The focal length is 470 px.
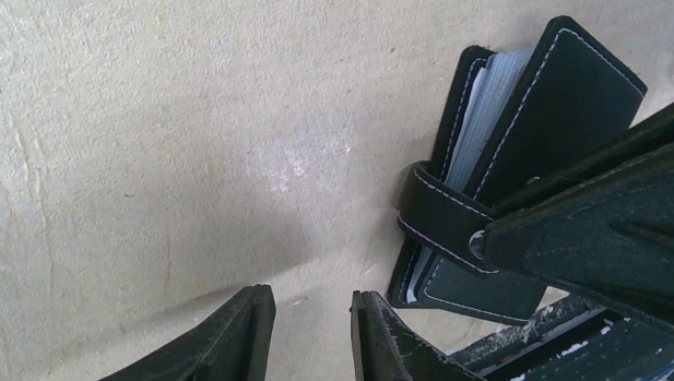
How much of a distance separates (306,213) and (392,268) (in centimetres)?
4.7

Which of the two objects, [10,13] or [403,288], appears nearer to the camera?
[10,13]

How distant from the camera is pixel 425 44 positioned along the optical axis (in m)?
0.16

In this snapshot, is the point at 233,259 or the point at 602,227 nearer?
the point at 602,227

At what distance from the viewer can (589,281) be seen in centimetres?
13.0

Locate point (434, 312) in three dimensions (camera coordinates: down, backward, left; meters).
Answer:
(0.054, -0.205, -0.043)

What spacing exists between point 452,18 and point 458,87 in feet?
0.08

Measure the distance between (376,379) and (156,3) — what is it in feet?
0.36

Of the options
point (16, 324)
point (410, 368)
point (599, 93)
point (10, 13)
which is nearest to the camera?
point (410, 368)

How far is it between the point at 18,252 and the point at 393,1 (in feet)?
0.44

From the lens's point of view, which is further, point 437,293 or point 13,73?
point 437,293

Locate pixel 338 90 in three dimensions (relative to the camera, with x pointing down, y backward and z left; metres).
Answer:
(-0.032, -0.154, 0.000)

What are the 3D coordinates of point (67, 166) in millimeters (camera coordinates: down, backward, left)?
(-6, -127, 73)

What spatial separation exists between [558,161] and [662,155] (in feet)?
0.17

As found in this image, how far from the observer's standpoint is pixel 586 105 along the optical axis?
165 mm

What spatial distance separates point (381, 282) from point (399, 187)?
0.04 meters

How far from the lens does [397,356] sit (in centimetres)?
8.7

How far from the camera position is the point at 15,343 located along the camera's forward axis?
0.442 feet

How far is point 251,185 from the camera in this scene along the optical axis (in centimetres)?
15.1

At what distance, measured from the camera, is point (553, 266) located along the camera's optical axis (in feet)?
0.43

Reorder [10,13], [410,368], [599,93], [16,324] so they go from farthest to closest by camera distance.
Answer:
[599,93]
[16,324]
[10,13]
[410,368]

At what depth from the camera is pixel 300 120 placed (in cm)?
15.2

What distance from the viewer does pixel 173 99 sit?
0.439 feet
